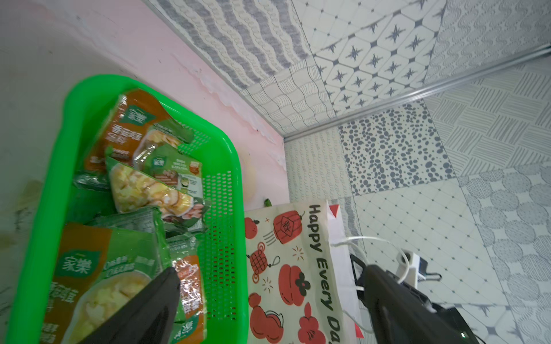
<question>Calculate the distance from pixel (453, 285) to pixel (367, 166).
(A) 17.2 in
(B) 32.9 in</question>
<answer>(A) 17.2 in</answer>
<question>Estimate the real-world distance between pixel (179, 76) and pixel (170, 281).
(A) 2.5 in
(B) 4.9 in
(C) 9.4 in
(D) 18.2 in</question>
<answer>(D) 18.2 in</answer>
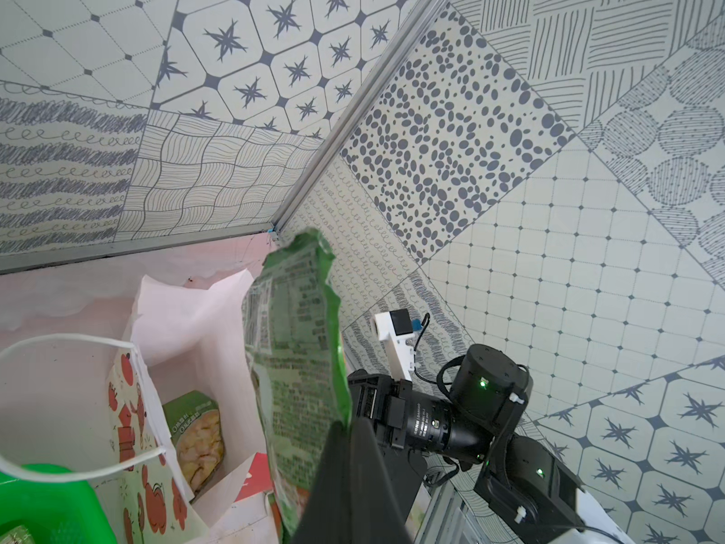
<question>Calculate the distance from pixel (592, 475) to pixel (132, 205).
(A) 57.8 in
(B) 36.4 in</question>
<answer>(B) 36.4 in</answer>
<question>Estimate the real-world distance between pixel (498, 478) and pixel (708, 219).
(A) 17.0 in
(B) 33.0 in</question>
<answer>(A) 17.0 in</answer>
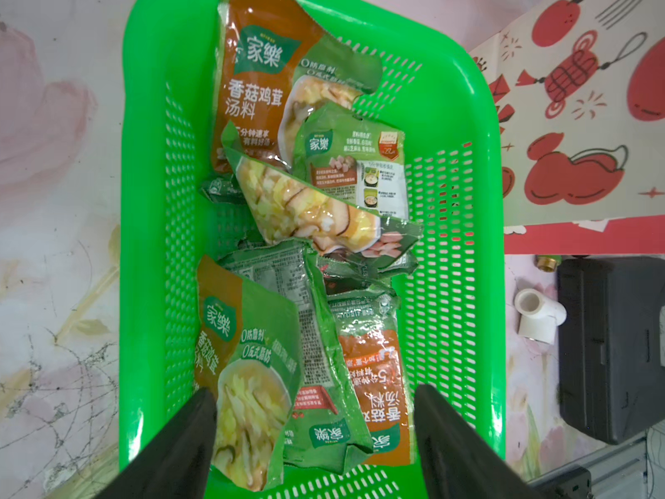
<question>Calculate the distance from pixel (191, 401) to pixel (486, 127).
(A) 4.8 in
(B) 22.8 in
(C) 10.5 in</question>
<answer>(C) 10.5 in</answer>
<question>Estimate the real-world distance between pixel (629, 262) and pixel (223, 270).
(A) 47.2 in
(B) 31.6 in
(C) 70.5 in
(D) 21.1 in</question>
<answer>(D) 21.1 in</answer>
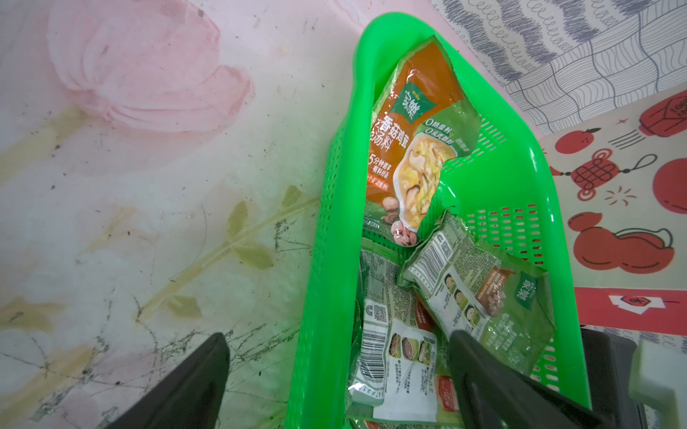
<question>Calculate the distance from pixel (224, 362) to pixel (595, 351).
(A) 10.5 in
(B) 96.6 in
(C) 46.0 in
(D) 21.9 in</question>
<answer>(D) 21.9 in</answer>
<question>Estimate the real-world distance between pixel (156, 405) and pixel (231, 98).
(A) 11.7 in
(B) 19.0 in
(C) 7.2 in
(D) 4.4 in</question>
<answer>(C) 7.2 in</answer>
